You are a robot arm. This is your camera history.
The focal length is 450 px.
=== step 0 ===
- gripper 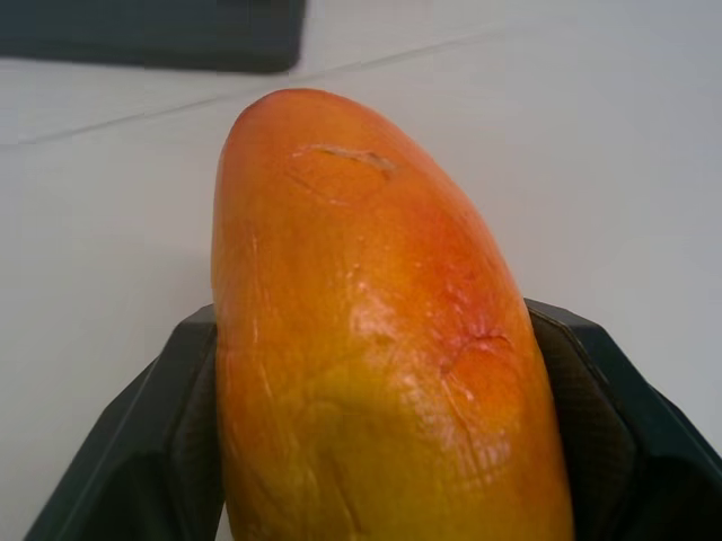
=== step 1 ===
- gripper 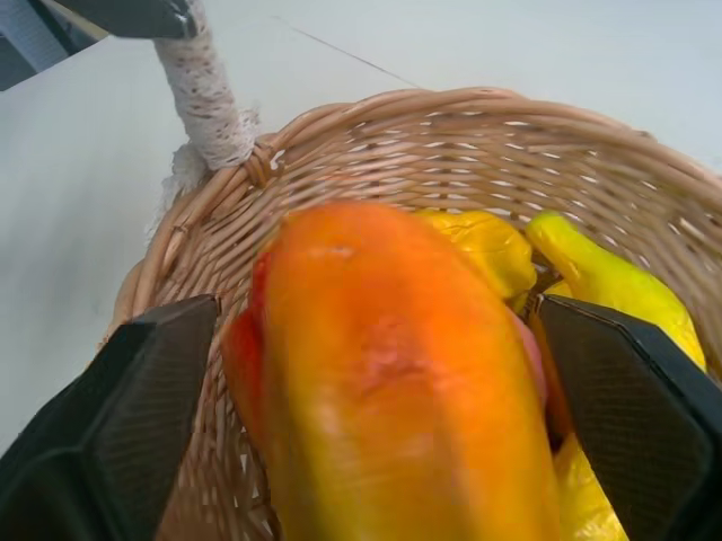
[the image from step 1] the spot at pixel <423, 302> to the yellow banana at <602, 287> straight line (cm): 9.6
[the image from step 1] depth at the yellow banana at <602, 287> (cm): 15.0
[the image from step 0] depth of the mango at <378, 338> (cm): 5.6
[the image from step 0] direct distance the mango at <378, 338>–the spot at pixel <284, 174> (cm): 2.9
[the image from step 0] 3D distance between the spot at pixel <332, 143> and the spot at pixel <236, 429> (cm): 4.4
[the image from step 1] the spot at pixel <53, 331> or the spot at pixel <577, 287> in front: spot at pixel <577, 287>
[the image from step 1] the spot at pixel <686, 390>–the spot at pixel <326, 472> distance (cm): 5.5
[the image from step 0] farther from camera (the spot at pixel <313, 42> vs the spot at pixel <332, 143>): spot at pixel <313, 42>
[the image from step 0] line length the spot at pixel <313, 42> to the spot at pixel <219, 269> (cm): 19.4
